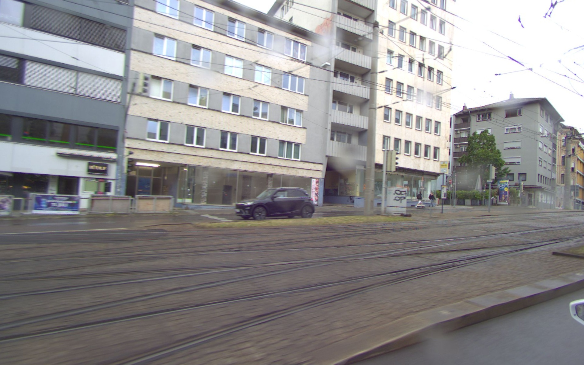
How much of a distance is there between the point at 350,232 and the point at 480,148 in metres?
49.2

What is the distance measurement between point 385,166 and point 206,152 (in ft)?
40.9

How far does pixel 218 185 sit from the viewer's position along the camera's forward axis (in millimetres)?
30157

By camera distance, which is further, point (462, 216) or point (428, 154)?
point (428, 154)

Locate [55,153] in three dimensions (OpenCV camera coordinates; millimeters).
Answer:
(-13780, -1756, 17280)

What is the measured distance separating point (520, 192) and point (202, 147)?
53.5 m

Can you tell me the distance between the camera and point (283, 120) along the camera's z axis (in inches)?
969

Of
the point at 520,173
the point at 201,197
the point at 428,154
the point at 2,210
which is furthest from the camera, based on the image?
the point at 520,173

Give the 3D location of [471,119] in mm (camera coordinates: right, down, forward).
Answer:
(33770, -11993, 56965)

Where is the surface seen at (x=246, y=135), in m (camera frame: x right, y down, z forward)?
(-3.67, -3.66, 23.01)

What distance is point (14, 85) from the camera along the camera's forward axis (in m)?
16.4

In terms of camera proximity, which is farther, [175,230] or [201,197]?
[201,197]

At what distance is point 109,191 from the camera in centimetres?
1613

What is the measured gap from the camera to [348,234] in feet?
29.3

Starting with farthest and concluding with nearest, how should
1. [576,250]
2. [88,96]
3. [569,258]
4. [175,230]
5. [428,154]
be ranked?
[428,154] > [88,96] > [175,230] > [576,250] > [569,258]

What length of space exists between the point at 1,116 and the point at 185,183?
12365mm

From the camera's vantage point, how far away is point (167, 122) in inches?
797

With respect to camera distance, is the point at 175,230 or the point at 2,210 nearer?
the point at 175,230

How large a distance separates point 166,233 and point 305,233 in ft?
13.3

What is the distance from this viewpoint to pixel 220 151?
72.2ft

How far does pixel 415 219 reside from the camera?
43.4 ft

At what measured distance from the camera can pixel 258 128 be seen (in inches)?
926

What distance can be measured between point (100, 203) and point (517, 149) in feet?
198
